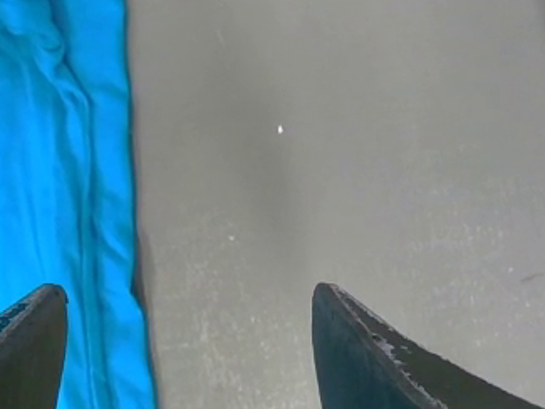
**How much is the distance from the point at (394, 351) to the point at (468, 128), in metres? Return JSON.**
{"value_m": 0.192}

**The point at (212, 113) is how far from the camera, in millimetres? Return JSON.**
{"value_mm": 292}

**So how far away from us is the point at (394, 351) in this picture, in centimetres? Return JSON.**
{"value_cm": 10.5}

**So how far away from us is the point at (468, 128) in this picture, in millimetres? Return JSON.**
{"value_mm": 279}

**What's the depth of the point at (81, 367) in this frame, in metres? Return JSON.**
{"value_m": 0.286}

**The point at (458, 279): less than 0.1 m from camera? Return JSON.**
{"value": false}

